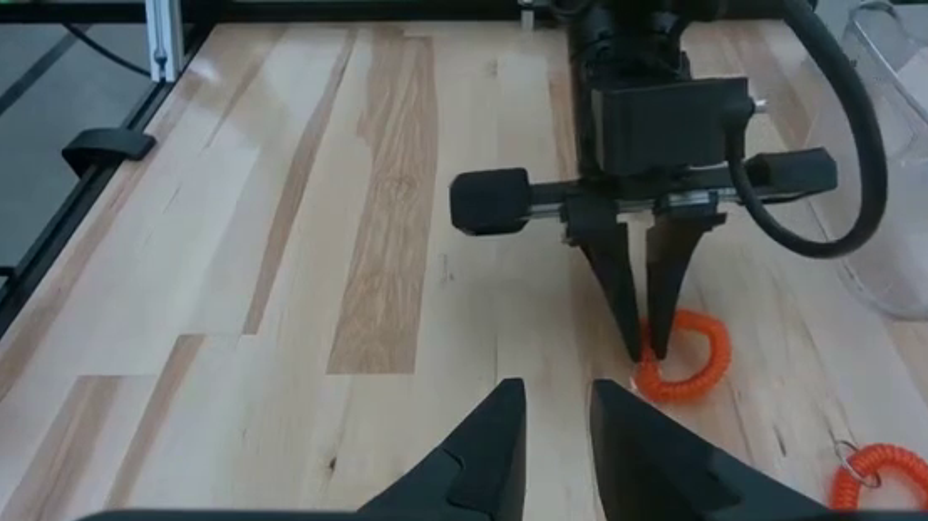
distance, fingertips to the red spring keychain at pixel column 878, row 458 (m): 0.22
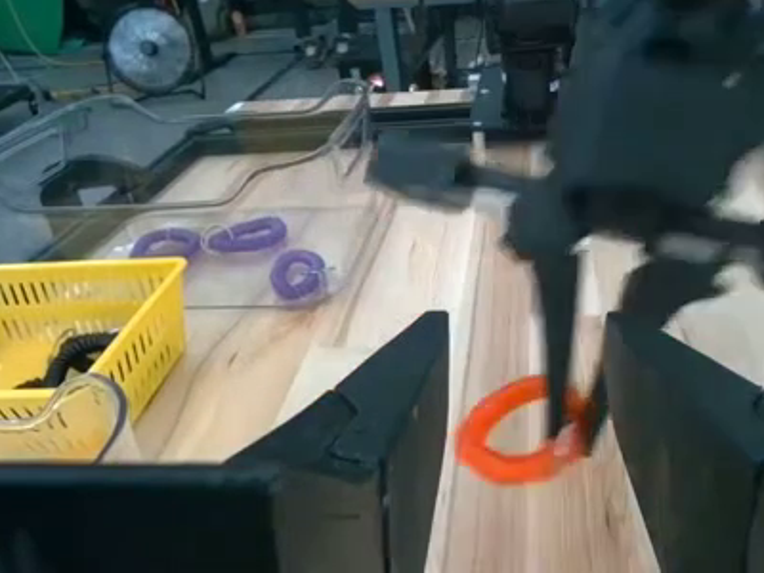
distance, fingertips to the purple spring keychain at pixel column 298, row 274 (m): 0.35
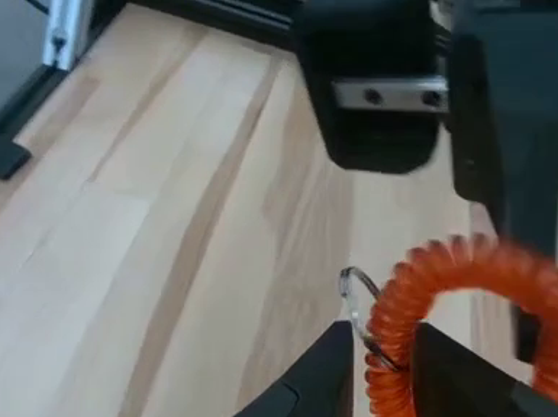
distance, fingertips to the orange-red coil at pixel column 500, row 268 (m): 0.03
